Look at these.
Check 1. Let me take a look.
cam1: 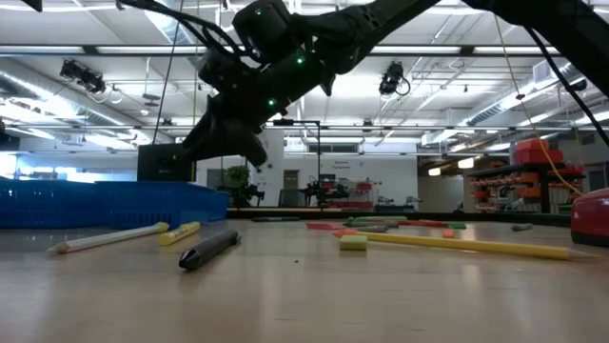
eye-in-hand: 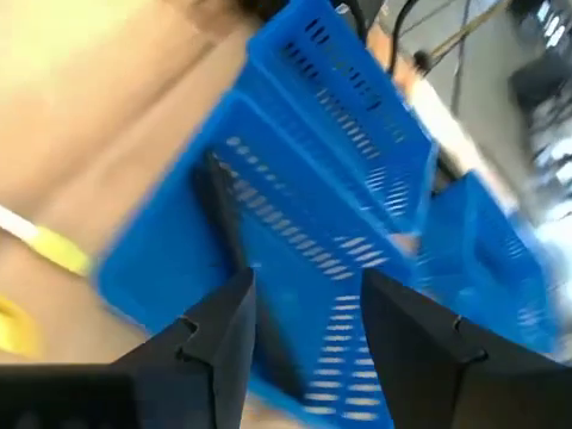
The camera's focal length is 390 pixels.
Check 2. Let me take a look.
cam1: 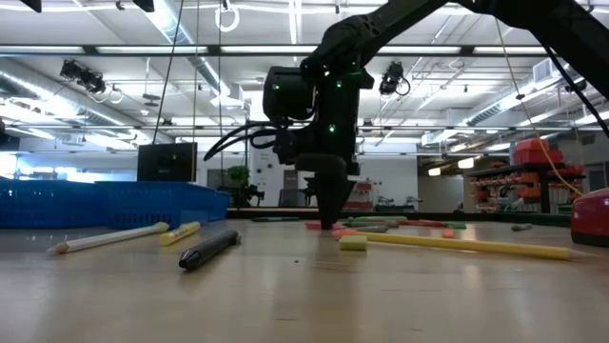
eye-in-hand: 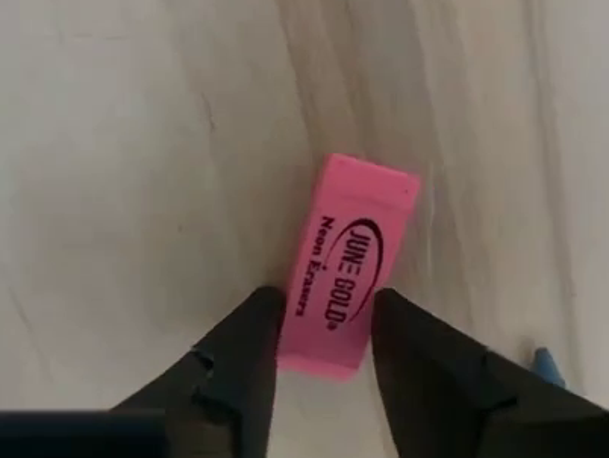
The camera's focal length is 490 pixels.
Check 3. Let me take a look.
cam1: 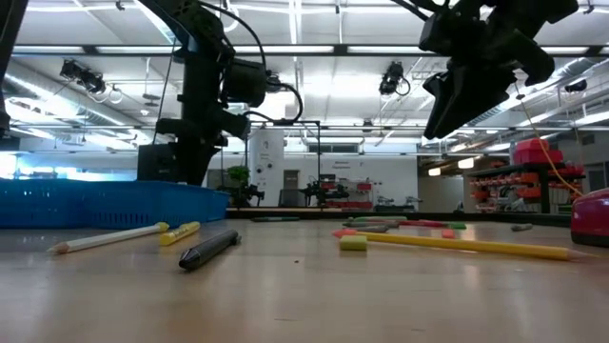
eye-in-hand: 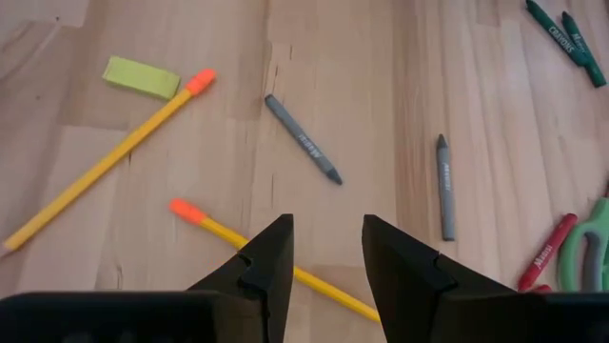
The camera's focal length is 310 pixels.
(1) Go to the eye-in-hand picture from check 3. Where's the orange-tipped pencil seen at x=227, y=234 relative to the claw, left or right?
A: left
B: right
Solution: A
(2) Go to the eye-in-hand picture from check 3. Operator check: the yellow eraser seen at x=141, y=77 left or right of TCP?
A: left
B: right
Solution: A
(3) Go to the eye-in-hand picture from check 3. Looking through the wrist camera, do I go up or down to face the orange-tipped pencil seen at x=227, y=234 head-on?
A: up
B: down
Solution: B
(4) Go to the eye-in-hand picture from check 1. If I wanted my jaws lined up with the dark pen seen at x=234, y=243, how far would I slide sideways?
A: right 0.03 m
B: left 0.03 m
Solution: B
